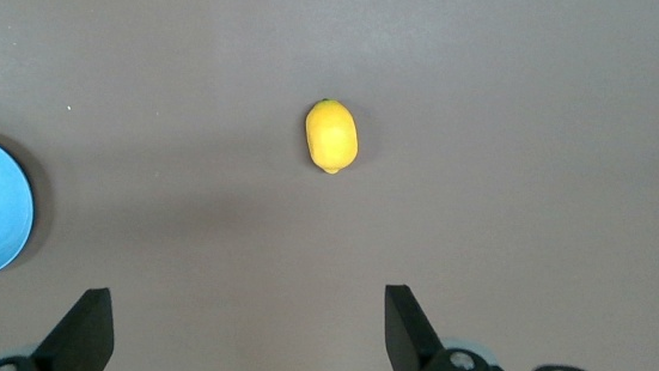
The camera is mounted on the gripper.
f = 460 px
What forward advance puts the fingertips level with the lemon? approx. 15.5 inches
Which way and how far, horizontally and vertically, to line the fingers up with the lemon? right 3.0 inches; up 0.5 inches
